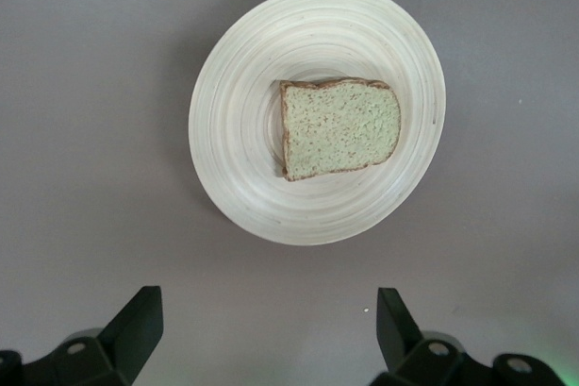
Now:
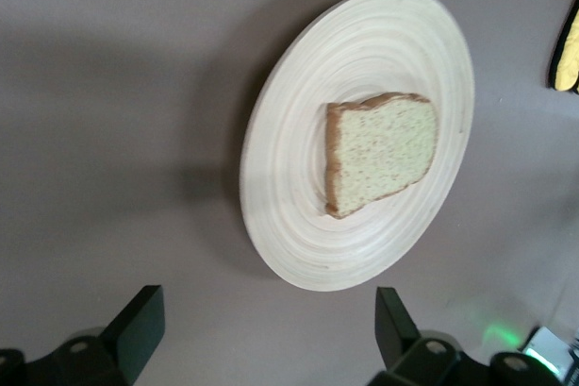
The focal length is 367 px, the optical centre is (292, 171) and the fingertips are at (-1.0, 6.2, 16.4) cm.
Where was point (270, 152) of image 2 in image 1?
[218, 113]
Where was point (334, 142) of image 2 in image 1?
[283, 113]
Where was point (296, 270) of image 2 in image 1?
[245, 215]
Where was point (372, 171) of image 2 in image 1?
[324, 144]
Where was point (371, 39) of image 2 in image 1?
[319, 27]
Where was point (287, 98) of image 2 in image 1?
[231, 71]
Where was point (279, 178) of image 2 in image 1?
[230, 136]
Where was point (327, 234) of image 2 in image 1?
[283, 194]
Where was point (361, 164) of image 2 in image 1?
[312, 136]
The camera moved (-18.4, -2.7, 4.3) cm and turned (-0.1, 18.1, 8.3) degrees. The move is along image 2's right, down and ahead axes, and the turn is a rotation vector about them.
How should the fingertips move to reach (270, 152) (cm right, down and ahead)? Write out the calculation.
Match in image 1: (218, 113)
Lens distortion: small
With the camera's turn undone = (218, 113) rotated by (0.1, -18.1, -8.3) degrees = (76, 127)
Disparity in x = 76 - 270 = -194 px
Pixels from centre = 76 - 292 = -216 px
Depth = (focal length · move right - pixels from centre · move ahead) / disparity = (367 · (-18.4) - (-216) · 4.3) / (-194) = (-6752.8 - (-928.8)) / (-194) = -5824 / (-194) = 30.0 cm
Right of the camera = (x - centre x) · depth / focal length = (270 - 292) · 30.0 / 367 = -1.8 cm
Down from the camera = (y - centre y) · depth / focal length = (152 - 171) · 30.0 / 367 = -1.6 cm
Offset = (right, down, depth) - fingertips = (-1.8, -1.6, 30.0) - (-1.0, 6.2, 16.4) = (-0.8, -7.8, 13.6) cm
Would the fingertips close on that exact spot? no
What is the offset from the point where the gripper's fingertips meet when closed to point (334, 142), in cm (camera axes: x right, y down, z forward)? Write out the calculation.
Match in image 1: (283, 113)
Lens distortion: small
With the camera's turn undone = (283, 113) rotated by (0.1, -18.1, -8.3) degrees = (153, 119)
Disparity in x = 153 - 334 = -181 px
Pixels from centre = 153 - 292 = -139 px
Depth = (focal length · move right - pixels from centre · move ahead) / disparity = (367 · (-18.4) - (-139) · 4.3) / (-181) = (-6752.8 - (-597.7)) / (-181) = -6155.1 / (-181) = 34.0 cm
Right of the camera = (x - centre x) · depth / focal length = (334 - 292) · 34.0 / 367 = 3.9 cm
Down from the camera = (y - centre y) · depth / focal length = (142 - 171) · 34.0 / 367 = -2.7 cm
Offset = (right, down, depth) - fingertips = (3.9, -2.7, 34.0) - (-1.0, 6.2, 16.4) = (4.9, -8.9, 17.6) cm
Would the fingertips close on that exact spot? no
